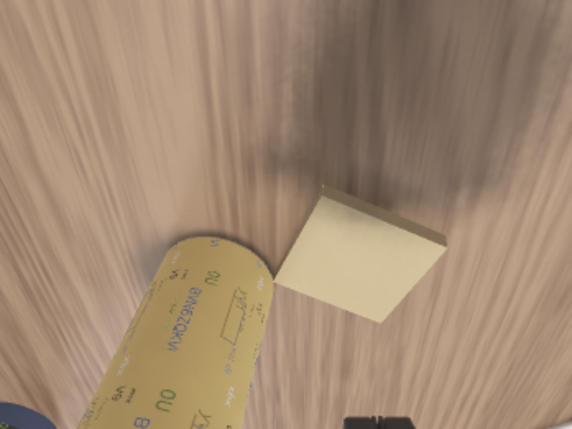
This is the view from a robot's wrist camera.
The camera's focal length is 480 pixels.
camera depth of the tile seen at (357, 255): 0.196 m.
measured depth of point (539, 360): 0.230 m.
less depth (point (20, 388) vs point (464, 69)): Point (464, 69).
estimated depth of point (421, 84): 0.156 m.
point-to-point distance the tile seen at (357, 255)–point (9, 166): 0.152 m.
